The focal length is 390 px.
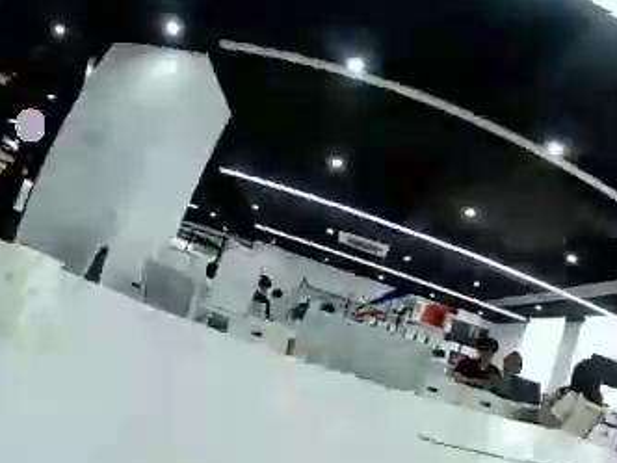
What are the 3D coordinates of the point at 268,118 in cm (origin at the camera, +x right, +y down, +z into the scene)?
(-41.3, -110.3, 369.8)

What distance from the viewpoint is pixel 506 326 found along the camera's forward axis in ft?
17.089

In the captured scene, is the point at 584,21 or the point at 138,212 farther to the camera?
the point at 138,212

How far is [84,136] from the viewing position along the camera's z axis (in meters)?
2.861

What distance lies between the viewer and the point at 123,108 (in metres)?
2.976

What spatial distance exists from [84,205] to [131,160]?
486mm

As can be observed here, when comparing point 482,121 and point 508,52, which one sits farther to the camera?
point 482,121

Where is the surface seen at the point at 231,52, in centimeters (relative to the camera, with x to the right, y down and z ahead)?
(-70.8, -153.4, 307.7)

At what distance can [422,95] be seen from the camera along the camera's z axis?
8.717 ft

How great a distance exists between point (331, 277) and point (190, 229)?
234.7cm

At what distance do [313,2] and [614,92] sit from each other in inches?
79.00

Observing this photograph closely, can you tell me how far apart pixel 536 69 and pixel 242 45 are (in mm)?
2172

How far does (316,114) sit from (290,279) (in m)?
2.926

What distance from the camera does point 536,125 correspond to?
236.0cm

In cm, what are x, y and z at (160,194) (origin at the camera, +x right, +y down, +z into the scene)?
(-115.9, -32.3, 291.4)

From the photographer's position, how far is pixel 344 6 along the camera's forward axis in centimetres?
228.7

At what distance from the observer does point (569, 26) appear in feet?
5.432

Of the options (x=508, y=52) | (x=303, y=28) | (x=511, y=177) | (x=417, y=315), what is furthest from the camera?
(x=417, y=315)

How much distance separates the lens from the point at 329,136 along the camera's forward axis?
3581 mm

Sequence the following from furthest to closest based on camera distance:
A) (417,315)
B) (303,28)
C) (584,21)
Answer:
(417,315) > (303,28) > (584,21)

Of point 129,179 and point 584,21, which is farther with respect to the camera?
point 129,179

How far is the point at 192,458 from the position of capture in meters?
0.412

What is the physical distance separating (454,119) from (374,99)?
0.647 m
